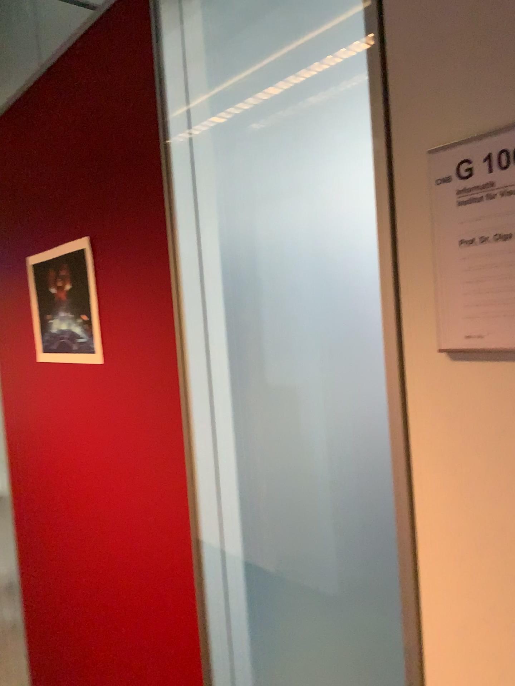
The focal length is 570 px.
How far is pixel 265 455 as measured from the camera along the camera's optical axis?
1.05 m

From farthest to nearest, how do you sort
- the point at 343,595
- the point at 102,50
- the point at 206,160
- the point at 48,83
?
the point at 48,83 → the point at 102,50 → the point at 206,160 → the point at 343,595

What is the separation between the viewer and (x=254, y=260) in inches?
40.6

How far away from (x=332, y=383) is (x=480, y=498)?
0.30 m

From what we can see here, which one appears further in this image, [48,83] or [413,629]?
[48,83]

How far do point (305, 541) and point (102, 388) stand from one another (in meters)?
0.56

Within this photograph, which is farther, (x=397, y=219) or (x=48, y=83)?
(x=48, y=83)

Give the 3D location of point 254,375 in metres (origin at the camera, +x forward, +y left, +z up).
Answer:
(1.05, 0.00, -0.07)

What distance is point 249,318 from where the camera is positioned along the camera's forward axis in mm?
1046

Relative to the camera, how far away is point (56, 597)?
1544 mm

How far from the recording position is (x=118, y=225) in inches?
44.5

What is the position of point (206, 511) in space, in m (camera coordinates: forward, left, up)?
(1.04, 0.09, -0.32)

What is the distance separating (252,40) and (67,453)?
3.42ft

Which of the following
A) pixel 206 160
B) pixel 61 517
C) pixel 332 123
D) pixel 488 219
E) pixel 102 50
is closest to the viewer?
pixel 488 219

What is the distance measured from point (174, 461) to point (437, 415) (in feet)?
1.88

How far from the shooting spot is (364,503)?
2.57ft

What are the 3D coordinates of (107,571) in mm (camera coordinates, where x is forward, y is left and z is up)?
(1323, 346, -546)

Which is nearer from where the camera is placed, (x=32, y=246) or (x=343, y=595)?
(x=343, y=595)

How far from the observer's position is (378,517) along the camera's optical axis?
0.71m

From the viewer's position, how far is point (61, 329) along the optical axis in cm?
142

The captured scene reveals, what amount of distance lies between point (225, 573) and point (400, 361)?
2.01ft

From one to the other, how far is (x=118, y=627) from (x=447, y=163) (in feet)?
3.97

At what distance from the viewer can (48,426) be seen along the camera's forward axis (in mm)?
1524
